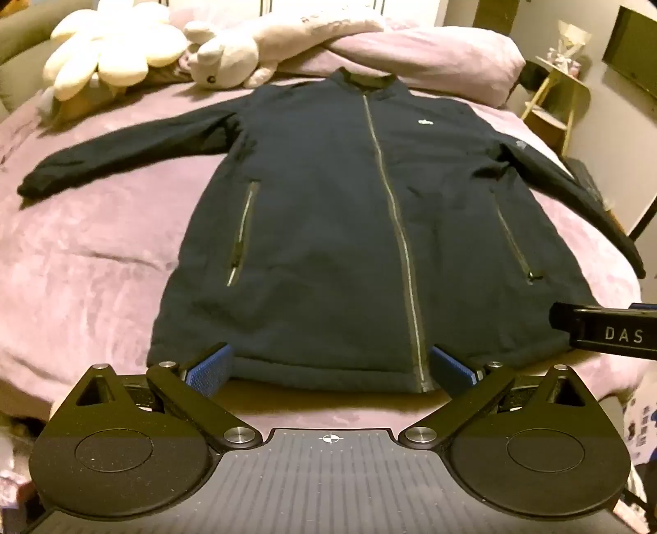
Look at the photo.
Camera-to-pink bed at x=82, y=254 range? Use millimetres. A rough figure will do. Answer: It's 305mm away.
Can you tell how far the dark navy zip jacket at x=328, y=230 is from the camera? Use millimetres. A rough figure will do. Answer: Around 335mm.
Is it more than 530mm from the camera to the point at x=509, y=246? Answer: No
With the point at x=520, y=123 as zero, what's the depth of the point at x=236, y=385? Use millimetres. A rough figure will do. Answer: Estimated -472mm.
